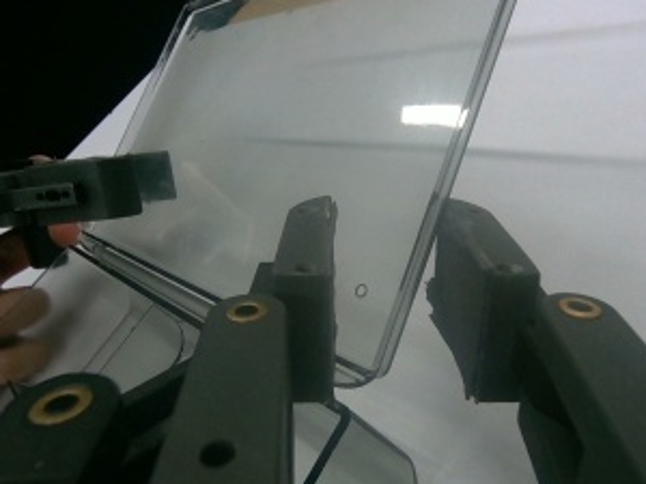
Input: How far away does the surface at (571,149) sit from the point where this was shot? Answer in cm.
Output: 15.4 cm
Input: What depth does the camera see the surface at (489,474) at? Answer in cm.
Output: 10.8 cm
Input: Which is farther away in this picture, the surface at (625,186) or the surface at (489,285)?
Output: the surface at (625,186)
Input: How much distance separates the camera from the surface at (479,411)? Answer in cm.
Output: 11.9 cm
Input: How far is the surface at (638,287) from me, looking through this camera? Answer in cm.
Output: 11.6 cm
